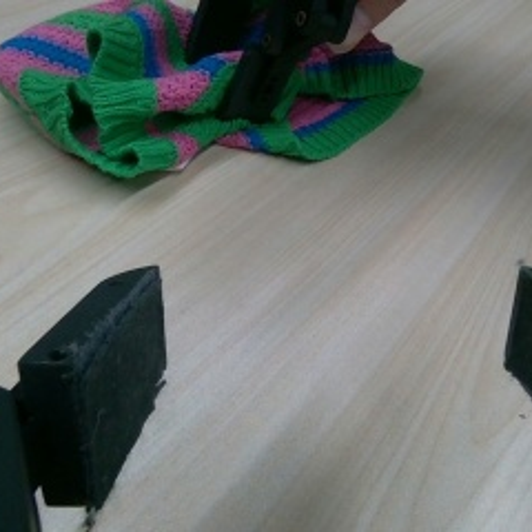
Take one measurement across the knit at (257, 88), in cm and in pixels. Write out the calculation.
True size ~ 20.4 cm
Edge pixels: (1, 88), (411, 88)
Apparent size = 411 - 1 = 410 px
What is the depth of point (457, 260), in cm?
19.9
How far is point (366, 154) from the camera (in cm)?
23.8
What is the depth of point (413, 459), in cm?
14.5
